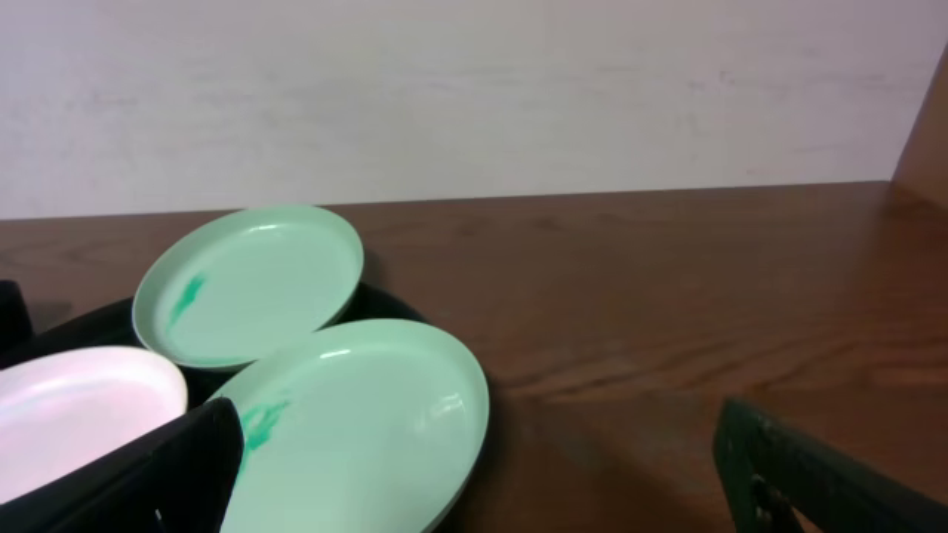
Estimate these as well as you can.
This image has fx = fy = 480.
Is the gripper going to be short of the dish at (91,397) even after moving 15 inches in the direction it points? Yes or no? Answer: no
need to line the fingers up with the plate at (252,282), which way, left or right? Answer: left
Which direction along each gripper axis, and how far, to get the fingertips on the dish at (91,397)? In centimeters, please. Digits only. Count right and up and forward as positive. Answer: (-26.5, -15.1, 18.9)
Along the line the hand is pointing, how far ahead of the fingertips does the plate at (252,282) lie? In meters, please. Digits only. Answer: 0.303
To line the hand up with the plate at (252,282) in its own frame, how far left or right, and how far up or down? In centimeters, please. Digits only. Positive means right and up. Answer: (-19.3, -11.7)
